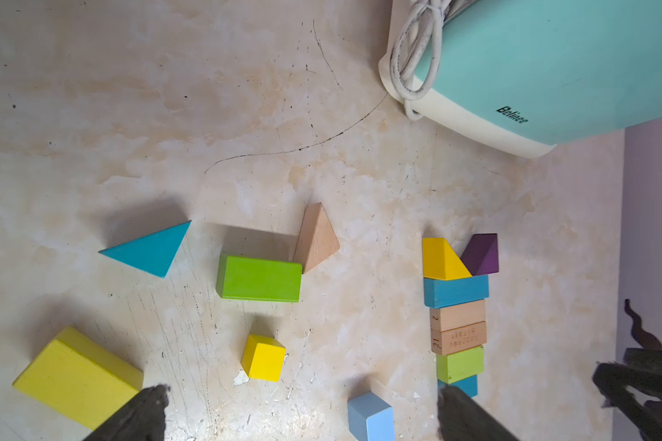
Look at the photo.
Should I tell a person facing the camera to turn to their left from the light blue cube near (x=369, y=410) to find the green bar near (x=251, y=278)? no
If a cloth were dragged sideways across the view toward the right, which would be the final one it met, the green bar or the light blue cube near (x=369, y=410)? the light blue cube
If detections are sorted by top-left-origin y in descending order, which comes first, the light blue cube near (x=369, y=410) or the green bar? the light blue cube
